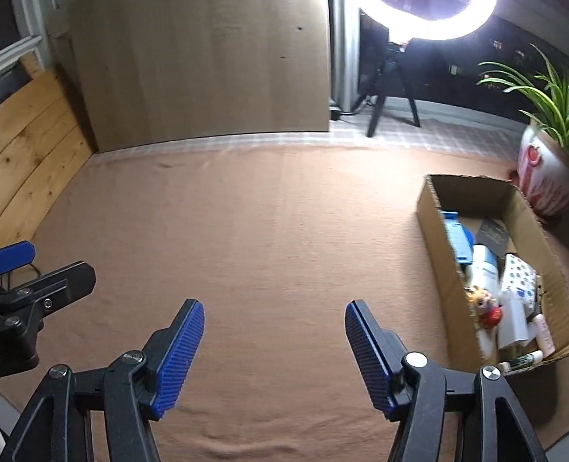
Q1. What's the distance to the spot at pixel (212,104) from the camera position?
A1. roughly 48.2 centimeters

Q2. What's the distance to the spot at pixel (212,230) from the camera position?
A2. roughly 35.8 centimeters

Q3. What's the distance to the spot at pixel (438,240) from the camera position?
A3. roughly 27.7 centimeters

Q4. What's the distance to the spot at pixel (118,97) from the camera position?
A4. roughly 46.4 centimeters

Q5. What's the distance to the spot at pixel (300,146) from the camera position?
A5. roughly 47.1 centimeters

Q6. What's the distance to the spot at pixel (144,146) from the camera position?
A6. roughly 53.7 centimeters

